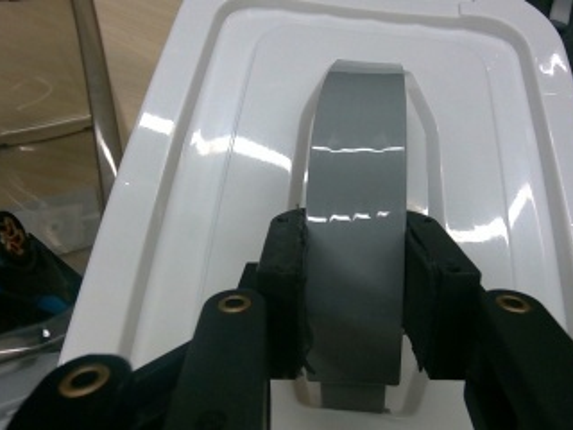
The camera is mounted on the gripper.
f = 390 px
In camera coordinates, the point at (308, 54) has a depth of 16.5 cm.
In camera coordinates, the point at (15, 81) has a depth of 35.2 cm.
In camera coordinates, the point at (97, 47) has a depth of 20.6 cm.
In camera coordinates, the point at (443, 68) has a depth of 16.1 cm.
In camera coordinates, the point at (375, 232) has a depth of 8.6 cm.
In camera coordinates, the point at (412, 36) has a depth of 16.8 cm.
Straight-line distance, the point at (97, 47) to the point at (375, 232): 18.9 cm.
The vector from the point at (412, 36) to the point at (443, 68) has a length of 2.1 cm.
